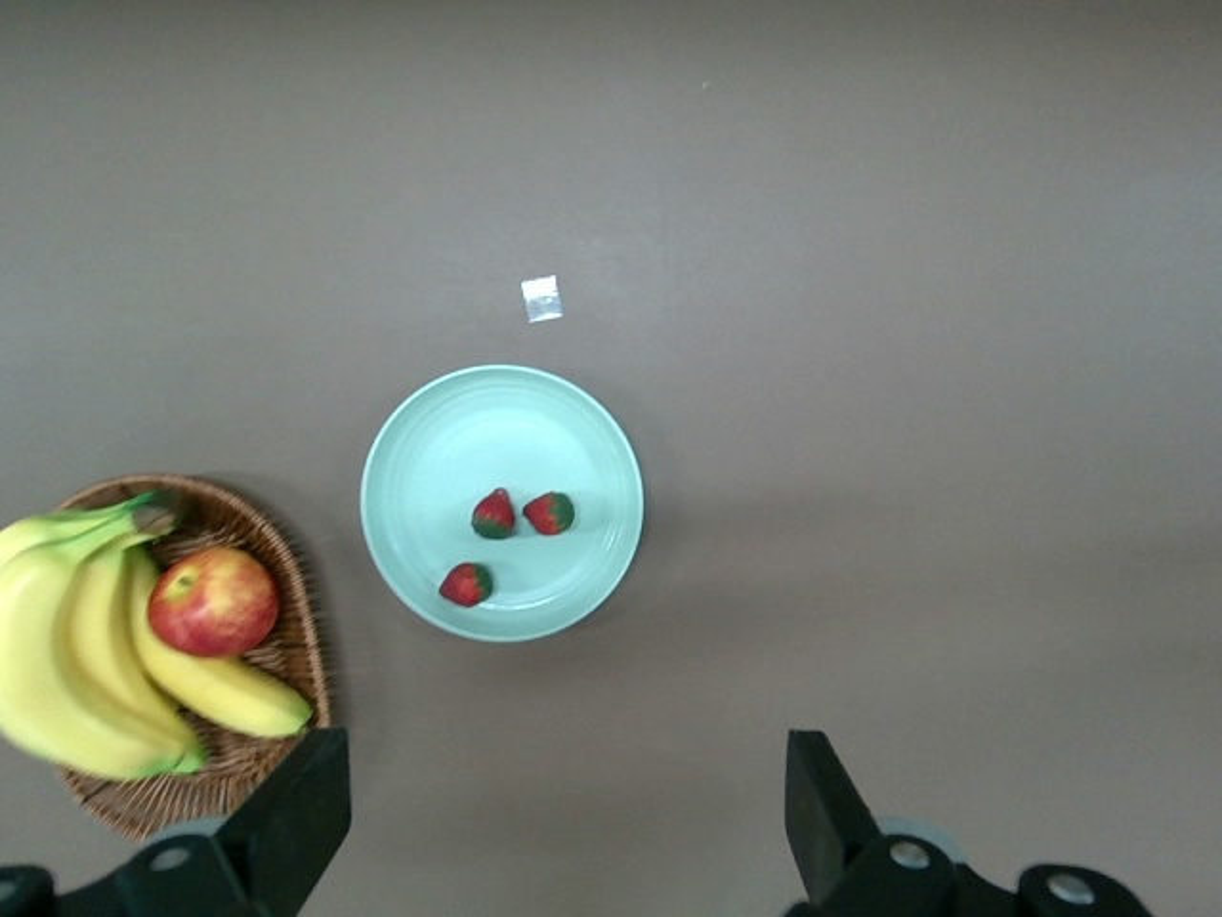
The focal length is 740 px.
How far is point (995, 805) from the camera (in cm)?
57.8
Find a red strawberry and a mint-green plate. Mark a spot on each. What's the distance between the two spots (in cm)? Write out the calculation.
Red strawberry: pixel (468, 583), depth ≈ 52.1 cm
Mint-green plate: pixel (485, 428), depth ≈ 53.3 cm
Gap across the image ≈ 11.0 cm
Depth gap = 53.3 − 52.1 = 1.2 cm
Distance = √(gap across the image² + depth gap²) = √(11.0² + 1.2²) = 11.1 cm
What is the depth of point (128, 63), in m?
0.504
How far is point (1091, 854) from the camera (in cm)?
58.3
